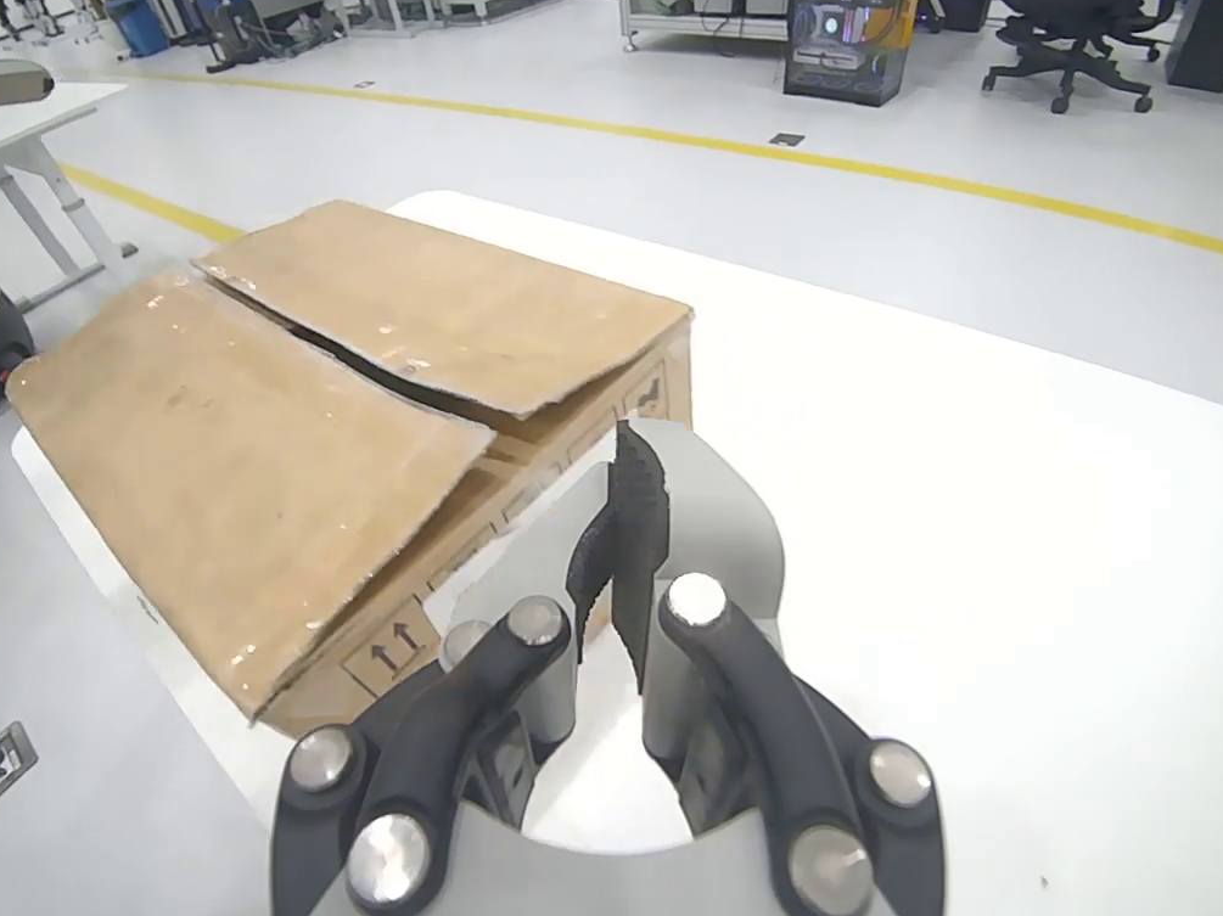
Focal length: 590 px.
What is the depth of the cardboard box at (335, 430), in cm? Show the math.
True span ≈ 23.2 cm
Edge pixels: (135, 581), (555, 266)
Span in the image = sqrt((555 - 135)^2 + (581 - 266)^2) = 525 px
Depth = focal length * true span / span in the image = 590 * 23.2 / 525 = 26.1 cm
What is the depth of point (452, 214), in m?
0.753
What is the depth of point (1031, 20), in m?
2.272
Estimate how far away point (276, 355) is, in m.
0.284
